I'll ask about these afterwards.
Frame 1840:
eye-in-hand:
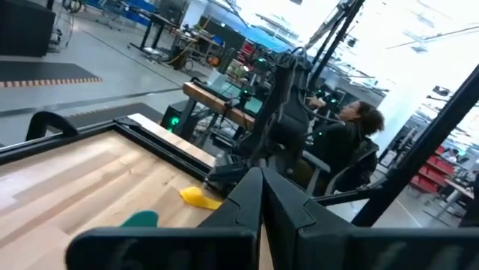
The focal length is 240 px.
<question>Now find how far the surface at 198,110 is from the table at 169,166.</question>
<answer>The distance is about 1.43 metres.</answer>
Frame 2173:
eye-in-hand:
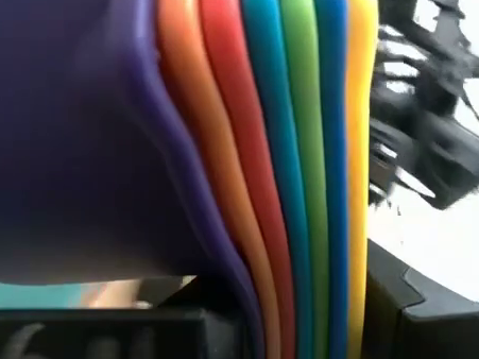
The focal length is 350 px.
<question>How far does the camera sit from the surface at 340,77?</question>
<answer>About 0.06 metres.</answer>
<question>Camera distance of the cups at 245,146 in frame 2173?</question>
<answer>Roughly 0.07 metres from the viewpoint.</answer>
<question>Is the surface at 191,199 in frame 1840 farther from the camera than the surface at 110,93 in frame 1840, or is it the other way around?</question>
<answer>The surface at 110,93 in frame 1840 is the farther one.</answer>
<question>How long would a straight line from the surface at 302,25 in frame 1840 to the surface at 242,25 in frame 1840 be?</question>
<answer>approx 1.26 metres</answer>
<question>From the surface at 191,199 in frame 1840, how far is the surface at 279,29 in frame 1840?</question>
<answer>Roughly 5.24 metres in a straight line.</answer>
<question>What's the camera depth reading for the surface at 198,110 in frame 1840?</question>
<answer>It's 2.06 metres away.</answer>
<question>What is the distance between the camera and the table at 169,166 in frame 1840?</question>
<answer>Roughly 0.68 metres from the viewpoint.</answer>
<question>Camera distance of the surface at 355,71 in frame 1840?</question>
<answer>Depth: 4.98 metres.</answer>
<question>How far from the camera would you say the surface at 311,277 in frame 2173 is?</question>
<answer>Looks like 0.07 metres.</answer>
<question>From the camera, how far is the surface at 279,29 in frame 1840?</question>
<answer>I'd estimate 5.13 metres.</answer>
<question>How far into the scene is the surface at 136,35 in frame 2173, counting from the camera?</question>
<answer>Its depth is about 0.06 metres.</answer>
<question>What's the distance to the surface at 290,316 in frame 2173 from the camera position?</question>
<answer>The camera is 0.07 metres from the surface at 290,316 in frame 2173.</answer>
